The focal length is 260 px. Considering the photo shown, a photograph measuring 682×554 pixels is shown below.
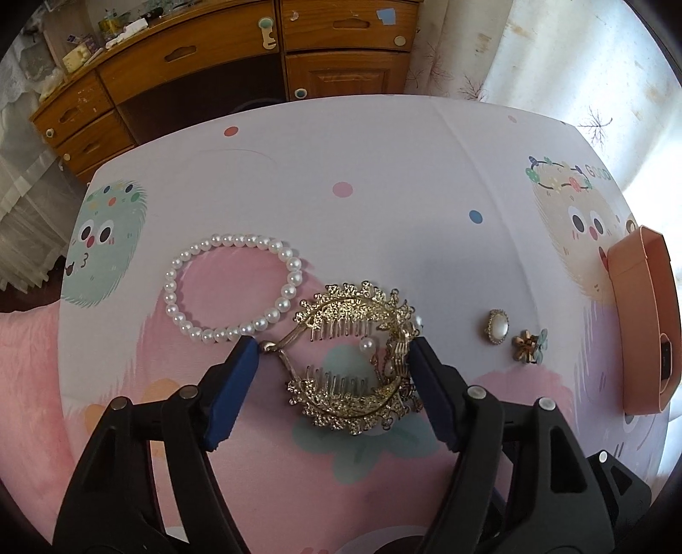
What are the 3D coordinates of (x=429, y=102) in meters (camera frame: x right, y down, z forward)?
(0.095, -0.167, 0.212)

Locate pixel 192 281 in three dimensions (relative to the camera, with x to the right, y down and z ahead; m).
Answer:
(-0.082, 0.007, 0.136)

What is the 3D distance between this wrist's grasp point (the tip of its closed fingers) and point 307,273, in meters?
0.04

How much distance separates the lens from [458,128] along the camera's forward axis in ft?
0.65

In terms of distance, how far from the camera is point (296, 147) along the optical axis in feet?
0.59

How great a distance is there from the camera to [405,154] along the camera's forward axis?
0.18 meters

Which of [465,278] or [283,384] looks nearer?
[283,384]

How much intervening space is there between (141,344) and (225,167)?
0.441ft

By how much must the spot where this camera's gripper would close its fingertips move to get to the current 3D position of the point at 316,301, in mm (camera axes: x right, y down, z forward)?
(-9, -19, 0)

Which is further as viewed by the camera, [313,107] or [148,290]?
[313,107]

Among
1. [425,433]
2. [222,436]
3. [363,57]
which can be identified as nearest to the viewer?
[222,436]

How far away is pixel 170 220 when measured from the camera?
0.15m

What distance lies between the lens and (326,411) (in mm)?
107

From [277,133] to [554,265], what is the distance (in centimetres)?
23.9

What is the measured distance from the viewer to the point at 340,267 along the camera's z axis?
141 millimetres

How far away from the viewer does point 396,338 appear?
12.0 centimetres

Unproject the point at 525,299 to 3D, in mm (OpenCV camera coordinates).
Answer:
(123, 19, 135)

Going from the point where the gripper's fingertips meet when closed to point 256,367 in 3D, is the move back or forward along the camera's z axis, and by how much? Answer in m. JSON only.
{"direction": "back", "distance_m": 0.021}

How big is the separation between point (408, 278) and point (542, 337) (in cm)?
9.2

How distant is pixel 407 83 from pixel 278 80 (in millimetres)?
378

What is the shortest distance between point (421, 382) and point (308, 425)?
5.8 centimetres

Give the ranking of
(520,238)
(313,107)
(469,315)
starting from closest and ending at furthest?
(469,315) < (520,238) < (313,107)

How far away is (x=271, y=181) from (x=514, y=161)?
215 mm

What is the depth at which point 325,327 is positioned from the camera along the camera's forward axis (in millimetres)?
126

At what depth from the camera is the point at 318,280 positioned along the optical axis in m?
0.14

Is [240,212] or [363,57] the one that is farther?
[363,57]

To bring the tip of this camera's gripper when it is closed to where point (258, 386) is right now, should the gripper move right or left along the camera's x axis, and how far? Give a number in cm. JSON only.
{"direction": "left", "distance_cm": 3.7}
